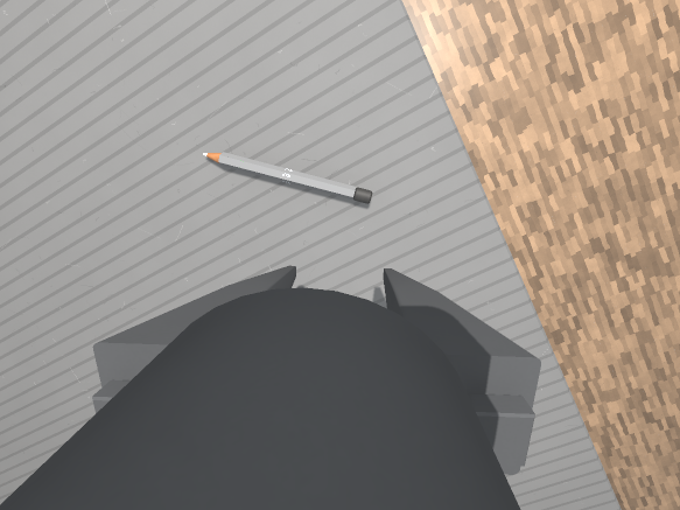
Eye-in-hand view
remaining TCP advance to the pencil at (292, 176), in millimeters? 32 millimeters
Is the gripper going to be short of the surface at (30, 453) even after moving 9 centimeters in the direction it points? no
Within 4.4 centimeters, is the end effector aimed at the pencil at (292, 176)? no
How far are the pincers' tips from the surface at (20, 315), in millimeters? 258 millimeters
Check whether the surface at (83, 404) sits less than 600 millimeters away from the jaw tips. yes
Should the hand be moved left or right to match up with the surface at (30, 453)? left
